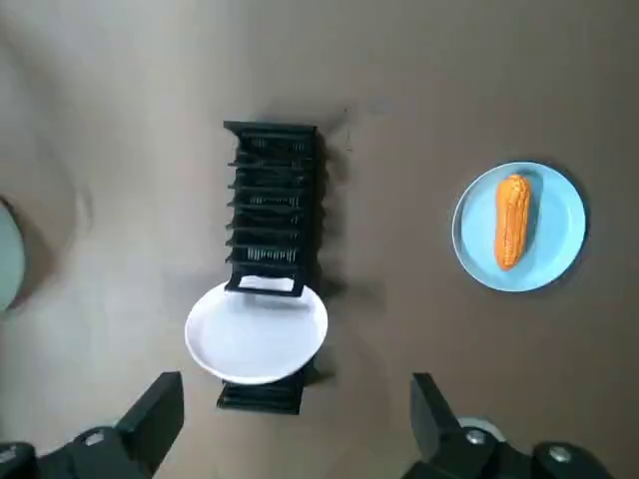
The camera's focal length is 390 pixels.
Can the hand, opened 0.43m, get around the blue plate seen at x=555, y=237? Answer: yes
